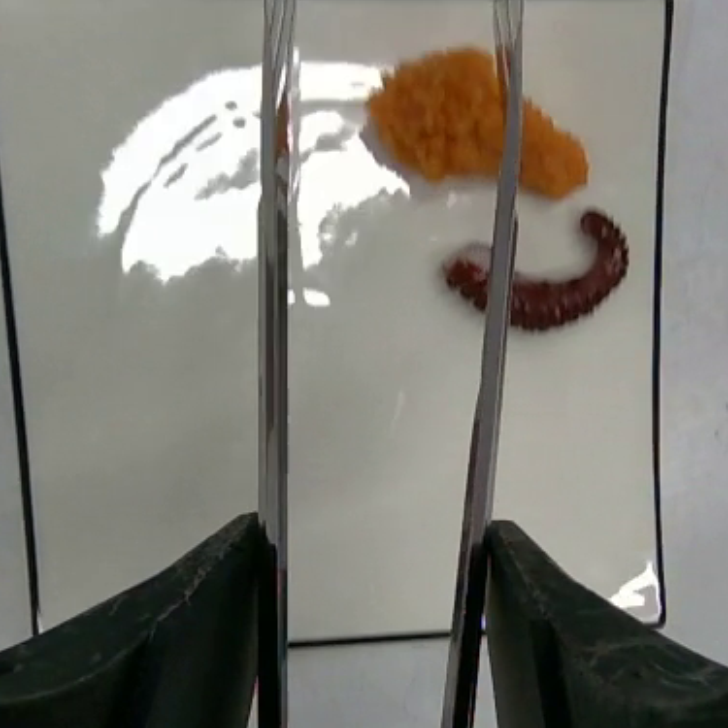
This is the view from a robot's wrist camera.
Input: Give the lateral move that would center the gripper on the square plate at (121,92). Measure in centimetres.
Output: left: 8.6 cm
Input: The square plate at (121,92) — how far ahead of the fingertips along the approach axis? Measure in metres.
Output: 0.160 m
